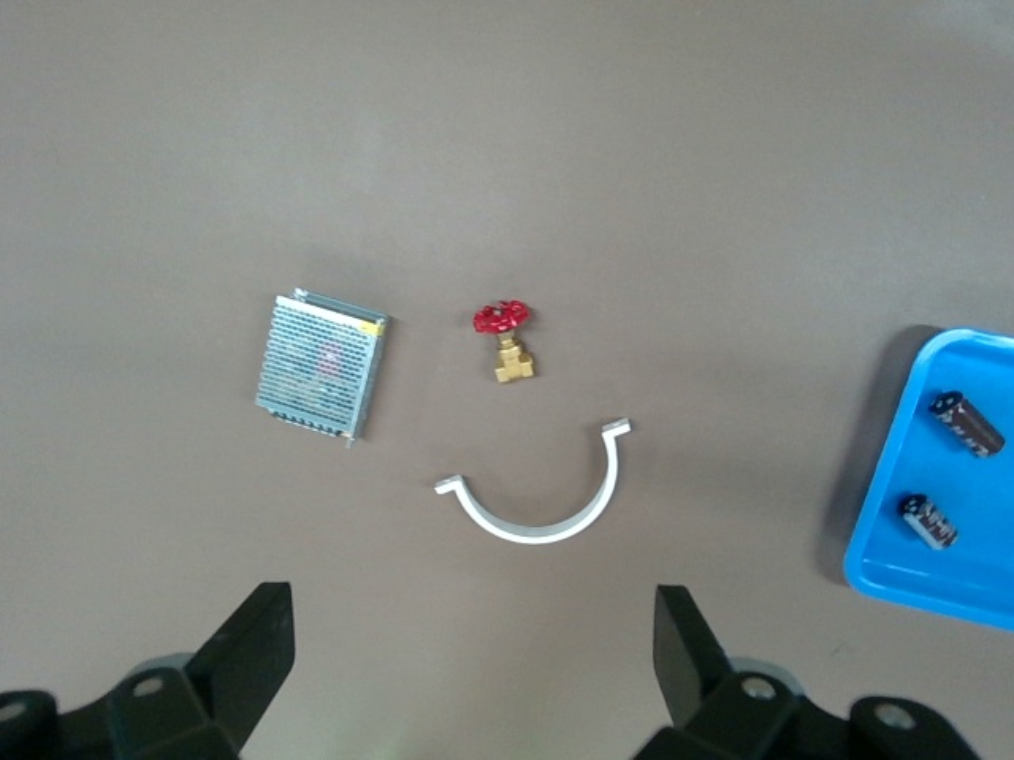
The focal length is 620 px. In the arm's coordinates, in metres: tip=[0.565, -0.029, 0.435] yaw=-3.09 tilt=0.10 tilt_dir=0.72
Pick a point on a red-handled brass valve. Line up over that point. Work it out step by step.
Red-handled brass valve: at (498, 320)
Where the gripper would land: (536, 382)
Offset right in the image ≈ -0.032 m
Offset up in the image ≈ 0.063 m
Image right, in the arm's axes = (cos(yaw), sin(yaw)) = (cos(-3.09), sin(-3.09)) = (-0.999, -0.052)
Image up, in the arm's axes = (-sin(yaw), cos(yaw)) = (0.052, -0.999)
Move = offset right × image right + offset up × image up = -0.032 × (-0.999, -0.052) + 0.063 × (0.052, -0.999) = (0.035, -0.061) m
Target = tip + move = (0.565, -0.029) + (0.035, -0.061) = (0.600, -0.090) m
Distance to move = √(0.035² + (-0.061)²) = 0.070 m
Already lined up (within 0.02 m)? 0.070 ≥ 0.02, so no
